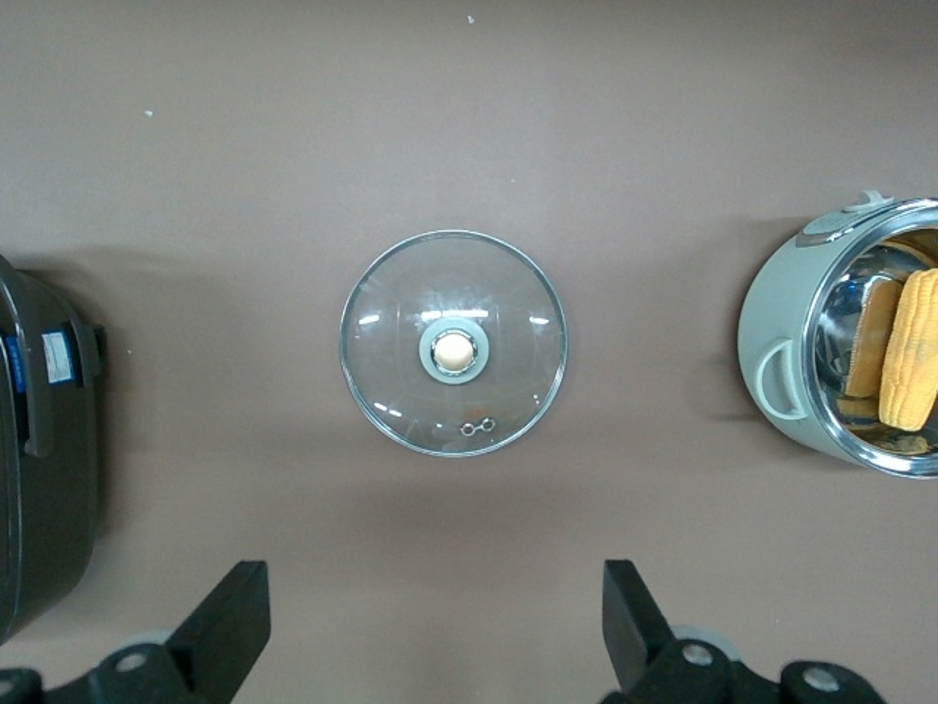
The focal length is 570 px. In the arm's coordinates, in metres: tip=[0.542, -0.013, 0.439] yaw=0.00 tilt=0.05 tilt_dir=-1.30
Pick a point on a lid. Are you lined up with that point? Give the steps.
Lid: pixel (455, 326)
Where the gripper would land: (457, 368)
Offset right in the image ≈ -0.002 m
Offset up in the image ≈ 0.039 m
Image right, in the arm's axes = (cos(yaw), sin(yaw)) = (cos(0.00), sin(0.00)) = (1.000, 0.000)
Image up, in the arm's axes = (-sin(yaw), cos(yaw)) = (0.000, 1.000)
Move = offset right × image right + offset up × image up = -0.002 × (1.000, 0.000) + 0.039 × (0.000, 1.000) = (-0.002, 0.039) m
Target = tip + move = (0.542, -0.013) + (-0.002, 0.039) = (0.540, 0.026) m
Length of the move = √((-0.002)² + 0.039²) = 0.039 m
Lined up (within 0.02 m)? 0.039 ≥ 0.02, so no
